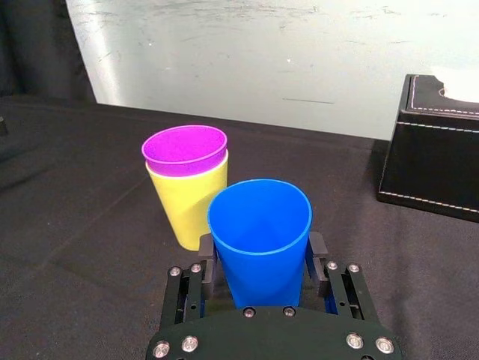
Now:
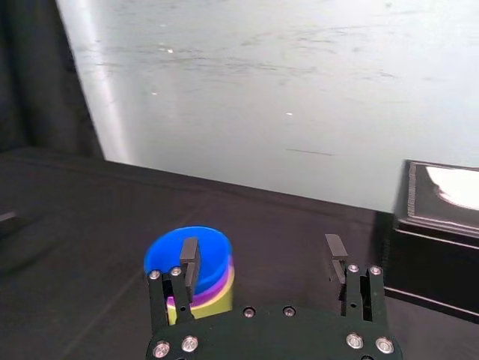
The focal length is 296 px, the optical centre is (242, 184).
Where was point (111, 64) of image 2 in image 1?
[106, 13]
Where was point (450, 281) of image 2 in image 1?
[449, 176]
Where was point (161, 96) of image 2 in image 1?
[157, 46]
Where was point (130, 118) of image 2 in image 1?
[125, 72]
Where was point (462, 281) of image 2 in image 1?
[461, 174]
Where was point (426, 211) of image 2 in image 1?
[428, 104]
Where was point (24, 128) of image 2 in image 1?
[15, 74]
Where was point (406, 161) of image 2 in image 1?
[408, 75]
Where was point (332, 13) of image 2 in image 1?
out of view
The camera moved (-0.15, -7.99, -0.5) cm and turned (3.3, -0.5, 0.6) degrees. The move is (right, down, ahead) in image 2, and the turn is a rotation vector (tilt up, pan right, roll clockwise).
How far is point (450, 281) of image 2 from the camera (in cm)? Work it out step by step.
Match in image 1: (449, 176)
Lens distortion: small
Without the rotation = (449, 176) rotated by (-3.3, 0.5, -0.6) degrees = (453, 191)
Disparity in y = 191 - 281 = -90 px
Pixels from centre = 191 - 184 = 7 px
Depth = (focal length · move down - pixels from centre · move ahead) / disparity = (296 · (-7.99) - 7 · (-0.5)) / (-90) = (-2365.04 - (-3.5)) / (-90) = -2361.54 / (-90) = 26.2 cm
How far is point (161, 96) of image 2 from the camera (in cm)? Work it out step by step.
Match in image 1: (157, 46)
Lens distortion: small
Without the rotation = (157, 46) rotated by (-3.3, 0.5, -0.6) degrees = (161, 67)
Disparity in y = 67 - 96 = -29 px
Pixels from centre = 67 - 184 = -117 px
Depth = (focal length · move down - pixels from centre · move ahead) / disparity = (296 · (-7.99) - (-117) · (-0.5)) / (-29) = (-2365.04 - 58.5) / (-29) = -2423.54 / (-29) = 83.6 cm
